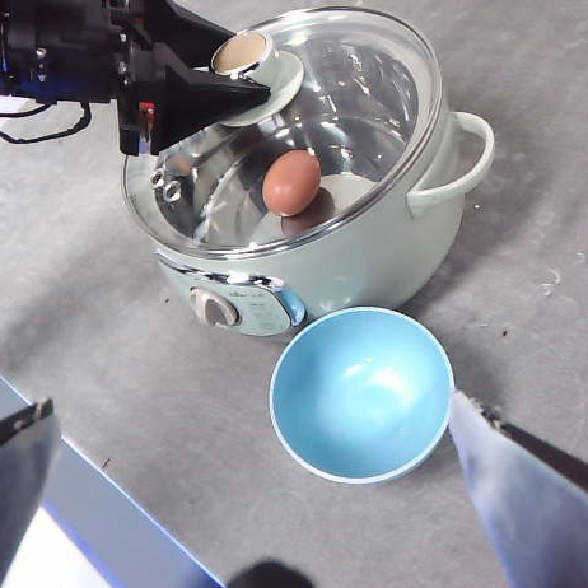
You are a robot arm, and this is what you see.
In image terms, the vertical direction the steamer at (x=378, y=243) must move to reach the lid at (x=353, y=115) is up.
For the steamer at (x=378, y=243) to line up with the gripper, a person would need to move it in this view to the left.
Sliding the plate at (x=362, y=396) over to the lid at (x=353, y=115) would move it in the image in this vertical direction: up.
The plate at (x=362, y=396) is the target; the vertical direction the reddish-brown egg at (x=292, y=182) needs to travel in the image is down.
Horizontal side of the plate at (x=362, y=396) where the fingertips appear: left
